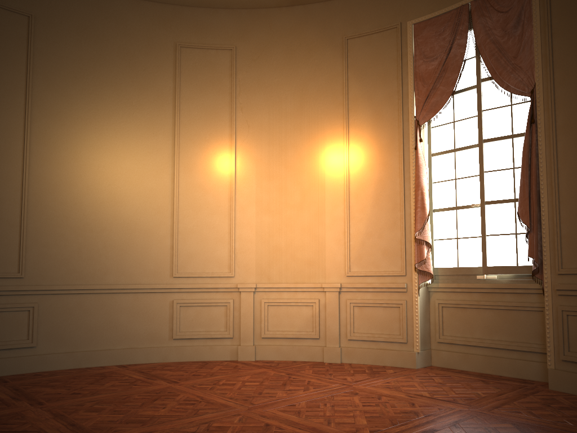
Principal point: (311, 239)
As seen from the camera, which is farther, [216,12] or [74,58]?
[216,12]

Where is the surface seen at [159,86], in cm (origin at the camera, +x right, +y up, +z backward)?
(-180, 182, -594)

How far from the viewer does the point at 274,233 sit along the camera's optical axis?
5924mm

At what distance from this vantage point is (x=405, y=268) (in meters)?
5.34

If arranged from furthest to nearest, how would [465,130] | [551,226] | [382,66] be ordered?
[382,66], [465,130], [551,226]

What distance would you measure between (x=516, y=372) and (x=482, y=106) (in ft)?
8.54

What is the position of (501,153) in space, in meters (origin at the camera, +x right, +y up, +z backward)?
(1.85, 0.84, -4.87)

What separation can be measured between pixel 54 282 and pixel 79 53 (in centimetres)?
255

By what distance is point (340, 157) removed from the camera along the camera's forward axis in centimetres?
581

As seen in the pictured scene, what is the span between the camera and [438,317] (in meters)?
5.35

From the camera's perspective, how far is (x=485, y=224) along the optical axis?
4901mm

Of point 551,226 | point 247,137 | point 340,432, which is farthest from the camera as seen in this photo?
point 247,137

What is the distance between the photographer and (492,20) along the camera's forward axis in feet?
16.0

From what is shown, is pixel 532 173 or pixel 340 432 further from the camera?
pixel 532 173

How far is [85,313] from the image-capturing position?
5451 mm

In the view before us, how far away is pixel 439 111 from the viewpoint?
216 inches

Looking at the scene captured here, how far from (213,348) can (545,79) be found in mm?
4393

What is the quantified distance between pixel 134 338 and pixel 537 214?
173 inches

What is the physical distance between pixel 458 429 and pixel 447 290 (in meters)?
2.33

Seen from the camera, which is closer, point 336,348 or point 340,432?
point 340,432

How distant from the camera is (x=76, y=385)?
14.7 feet

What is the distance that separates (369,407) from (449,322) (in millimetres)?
1947

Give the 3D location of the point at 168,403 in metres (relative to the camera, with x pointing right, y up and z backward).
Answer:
(-1.09, -1.25, -3.80)
